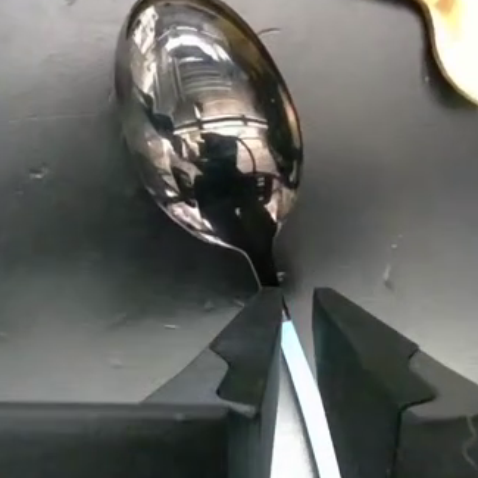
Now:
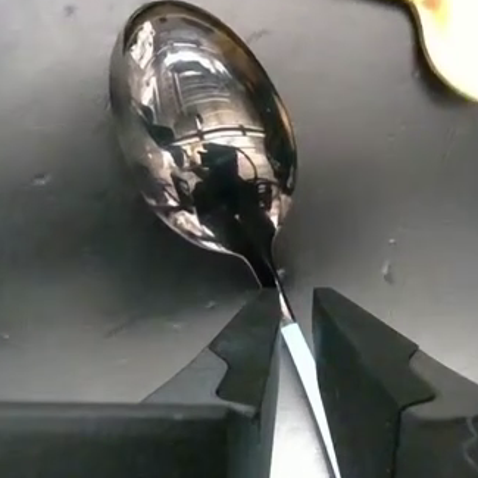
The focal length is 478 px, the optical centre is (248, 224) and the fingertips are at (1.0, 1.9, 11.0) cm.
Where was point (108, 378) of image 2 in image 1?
[105, 382]
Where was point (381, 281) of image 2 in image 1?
[382, 287]
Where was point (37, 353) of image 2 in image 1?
[32, 354]
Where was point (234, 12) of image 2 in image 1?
[243, 7]
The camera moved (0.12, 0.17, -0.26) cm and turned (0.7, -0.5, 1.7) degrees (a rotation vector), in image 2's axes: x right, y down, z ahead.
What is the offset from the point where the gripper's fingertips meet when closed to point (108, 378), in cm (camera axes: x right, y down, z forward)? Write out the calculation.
In image 1: (105, 382)
Lens distortion: small, but there's too little parallax to triangulate reliably
Estimated depth ≈ 11.3 cm
Right of the camera = (x - centre x) × depth / focal length = (108 - 248) × 11.3 / 478 = -3.3 cm
Down from the camera = (y - centre y) × depth / focal length = (378 - 224) × 11.3 / 478 = 3.6 cm
From the fingertips = (right, down, depth) - fingertips = (-3.3, 3.6, 11.3) - (1.0, 1.9, 11.0) = (-4.3, 1.7, 0.3) cm
Is that point where the fingertips would close? maybe
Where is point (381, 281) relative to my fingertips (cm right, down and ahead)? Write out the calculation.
In image 1: (382, 287)
Lens distortion: small
Without the rotation = (382, 287) rotated by (-0.7, 0.5, -1.7) degrees = (389, 289)
Shift in x = 389 - 381 = 8 px, too small to triangulate
Estimated depth ≈ 12.3 cm
Right of the camera = (x - centre x) × depth / focal length = (381 - 248) × 12.3 / 478 = 3.4 cm
Down from the camera = (y - centre y) × depth / focal length = (281 - 224) × 12.3 / 478 = 1.5 cm
From the fingertips = (right, down, depth) - fingertips = (3.4, 1.5, 12.3) - (1.0, 1.9, 11.0) = (2.4, -0.4, 1.3) cm
Is that point where the fingertips would close? maybe
